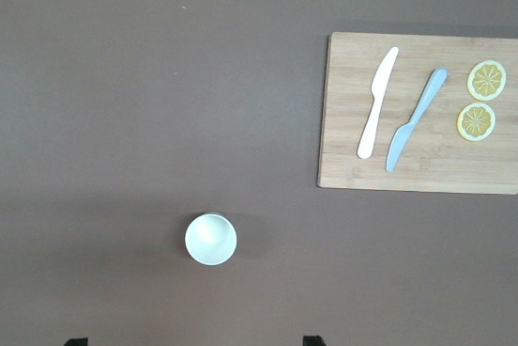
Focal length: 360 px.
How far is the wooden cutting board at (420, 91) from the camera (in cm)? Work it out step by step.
True span ≈ 24.0 cm
Edges: (417, 190), (423, 36)
Span in the image = √((423 - 417)² + (190 - 36)²) = 154 px
Depth = focal length · true span / span in the image = 360 · 24.0 / 154 = 56.1 cm
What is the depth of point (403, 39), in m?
0.558
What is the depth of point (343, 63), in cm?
56.4
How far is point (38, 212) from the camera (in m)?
0.612
